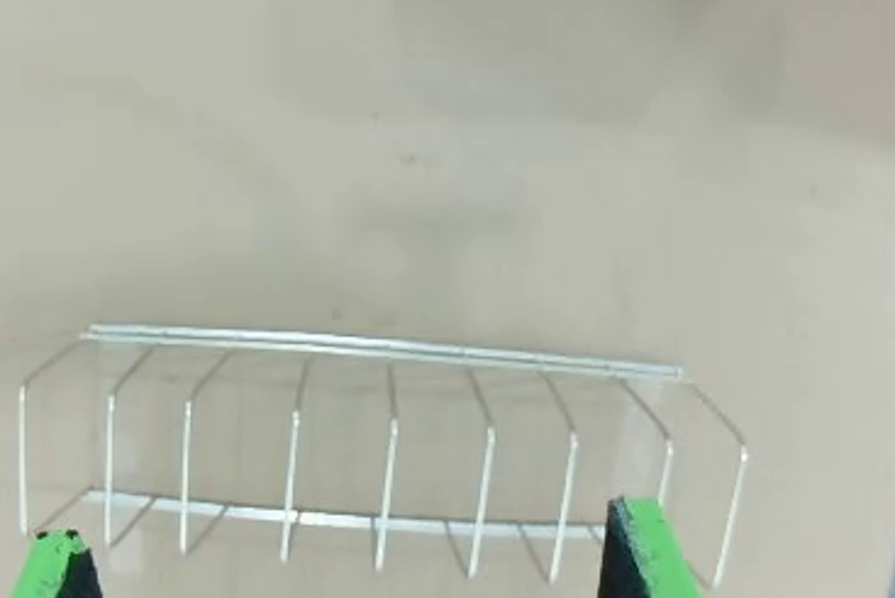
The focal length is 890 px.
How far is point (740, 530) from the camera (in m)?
0.43
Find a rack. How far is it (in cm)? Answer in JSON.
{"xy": [188, 433], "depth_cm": 43.1}
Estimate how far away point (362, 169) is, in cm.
41.7
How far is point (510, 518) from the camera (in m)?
0.44
